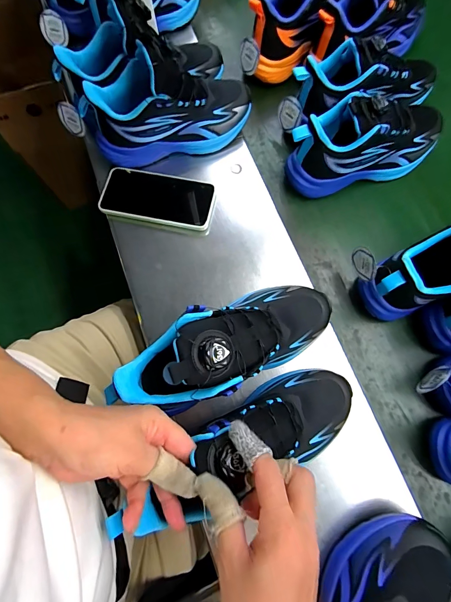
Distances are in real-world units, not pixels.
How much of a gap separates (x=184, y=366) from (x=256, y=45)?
0.520 meters

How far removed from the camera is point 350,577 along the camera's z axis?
317 mm

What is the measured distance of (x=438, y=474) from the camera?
38.1 centimetres

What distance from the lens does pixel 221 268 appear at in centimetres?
44.9

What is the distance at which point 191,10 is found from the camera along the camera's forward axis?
55.4 centimetres

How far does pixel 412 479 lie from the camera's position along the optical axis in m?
0.386

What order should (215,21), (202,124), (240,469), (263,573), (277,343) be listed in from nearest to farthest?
1. (263,573)
2. (240,469)
3. (277,343)
4. (202,124)
5. (215,21)

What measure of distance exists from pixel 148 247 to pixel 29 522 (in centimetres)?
32.7

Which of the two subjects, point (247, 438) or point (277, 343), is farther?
point (277, 343)

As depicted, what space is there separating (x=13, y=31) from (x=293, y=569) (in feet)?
4.659

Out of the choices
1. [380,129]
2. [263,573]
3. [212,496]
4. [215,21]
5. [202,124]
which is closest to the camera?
[263,573]

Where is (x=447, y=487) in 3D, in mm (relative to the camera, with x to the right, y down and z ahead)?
(274, 230, 387)

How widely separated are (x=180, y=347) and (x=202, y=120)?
1.119ft

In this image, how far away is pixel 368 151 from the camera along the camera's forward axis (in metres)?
0.428

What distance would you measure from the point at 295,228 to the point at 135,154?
0.261 metres

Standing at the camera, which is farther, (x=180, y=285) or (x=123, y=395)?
(x=180, y=285)

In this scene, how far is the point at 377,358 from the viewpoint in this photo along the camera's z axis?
0.429m

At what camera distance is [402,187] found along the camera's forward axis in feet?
1.690

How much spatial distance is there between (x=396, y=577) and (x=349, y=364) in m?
0.218

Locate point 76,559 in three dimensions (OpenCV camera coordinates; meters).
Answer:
(-0.107, 0.186, 0.231)

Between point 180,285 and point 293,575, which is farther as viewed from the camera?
point 180,285

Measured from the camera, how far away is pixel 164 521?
272 millimetres

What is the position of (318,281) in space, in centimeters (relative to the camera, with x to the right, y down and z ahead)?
(13.7, -2.9, 46.0)
